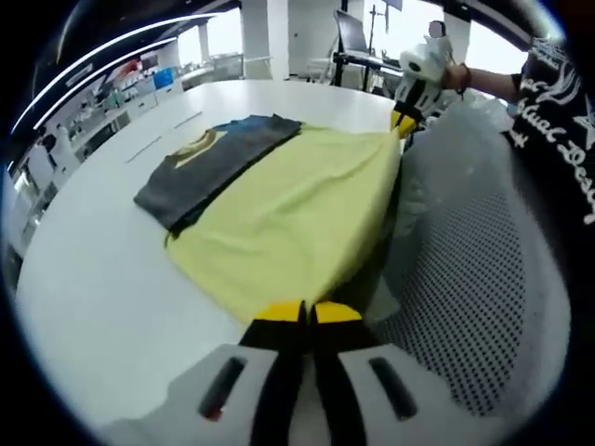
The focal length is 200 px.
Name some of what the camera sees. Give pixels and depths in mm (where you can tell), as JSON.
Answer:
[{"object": "white table", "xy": [101, 297]}, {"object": "pale yellow garment", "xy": [297, 209], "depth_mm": 222}]

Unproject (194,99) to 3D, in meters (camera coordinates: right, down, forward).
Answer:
(-0.491, -0.529, 0.656)

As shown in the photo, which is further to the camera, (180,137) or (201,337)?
(180,137)

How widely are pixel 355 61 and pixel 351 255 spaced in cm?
91.8

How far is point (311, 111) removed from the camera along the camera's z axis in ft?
1.50

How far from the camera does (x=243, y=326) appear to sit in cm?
15.2

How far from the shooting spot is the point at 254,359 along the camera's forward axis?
57 millimetres

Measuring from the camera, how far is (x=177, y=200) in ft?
0.79

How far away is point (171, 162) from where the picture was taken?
312mm

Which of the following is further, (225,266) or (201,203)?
(201,203)

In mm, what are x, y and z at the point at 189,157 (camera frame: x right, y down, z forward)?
(-221, -117, 316)

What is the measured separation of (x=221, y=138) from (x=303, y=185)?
9.03 inches

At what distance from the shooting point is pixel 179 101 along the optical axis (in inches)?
27.29

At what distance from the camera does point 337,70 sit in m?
0.79

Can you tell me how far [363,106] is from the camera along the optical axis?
50.5 centimetres

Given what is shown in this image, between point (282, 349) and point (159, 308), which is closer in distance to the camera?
point (282, 349)

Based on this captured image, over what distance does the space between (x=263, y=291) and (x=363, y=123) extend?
425mm

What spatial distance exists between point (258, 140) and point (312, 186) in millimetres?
162
